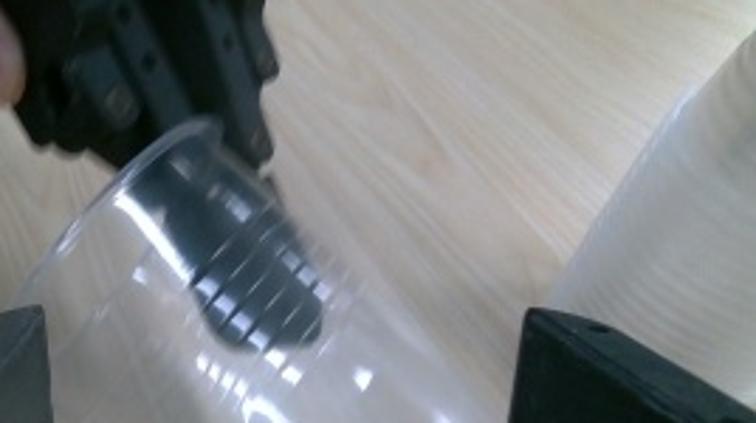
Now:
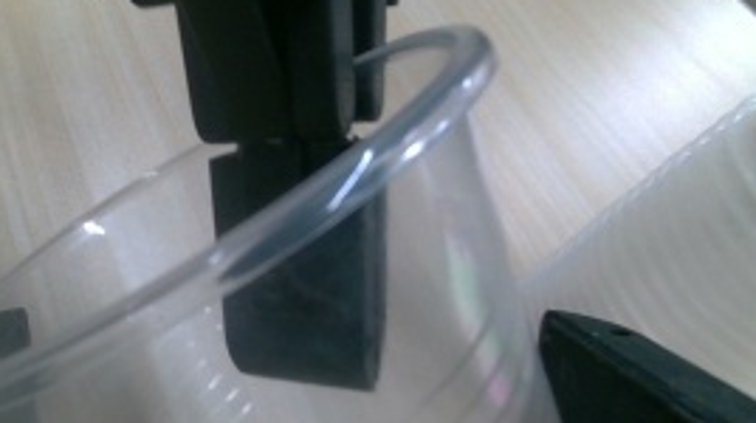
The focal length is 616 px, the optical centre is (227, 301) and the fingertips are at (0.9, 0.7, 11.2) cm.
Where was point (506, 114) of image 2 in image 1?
[536, 136]
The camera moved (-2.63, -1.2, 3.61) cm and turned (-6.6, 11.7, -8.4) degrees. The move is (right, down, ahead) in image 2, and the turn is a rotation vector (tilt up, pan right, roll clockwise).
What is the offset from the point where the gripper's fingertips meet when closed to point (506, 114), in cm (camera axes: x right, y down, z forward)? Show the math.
In image 1: (536, 136)
Lens distortion: small
Corrected for the turn = (536, 136) rotated by (6.6, -11.7, 8.4) degrees = (423, 111)
Parallax in x = 423 - 506 = -83 px
Pixels from centre = 423 - 227 = 196 px
Depth = (focal length * move right - pixels from centre * move ahead) / parallax = (616 * (-2.63) - 196 * 3.61) / (-83) = (-1620.08 - 707.56) / (-83) = -2327.64 / (-83) = 28.0 cm
Right of the camera = (x - centre x) * depth / focal length = (506 - 227) * 28.0 / 616 = 12.7 cm
Down from the camera = (y - centre y) * depth / focal length = (114 - 301) * 28.0 / 616 = -8.5 cm
From the fingertips = (right, down, depth) - fingertips = (12.7, -8.5, 28.0) - (0.9, 0.7, 11.2) = (11.8, -9.2, 16.8) cm
Between the fingers? no
